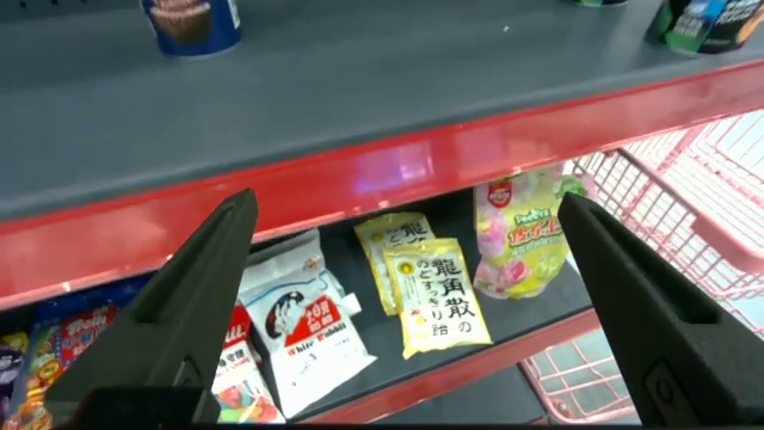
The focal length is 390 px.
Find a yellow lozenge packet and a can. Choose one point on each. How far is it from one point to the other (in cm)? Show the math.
Yellow lozenge packet: pixel (442, 317), depth ≈ 57.1 cm
Can: pixel (195, 24), depth ≈ 28.4 cm
Offset across the image ≈ 36.0 cm
Depth offset = 57.1 − 28.4 = 28.7 cm
Straight-line distance = √(offset across the image² + depth offset²) = √(36.0² + 28.7²) = 46.0 cm
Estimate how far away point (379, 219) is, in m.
0.711
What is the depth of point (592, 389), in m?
0.937
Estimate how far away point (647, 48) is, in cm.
29.2
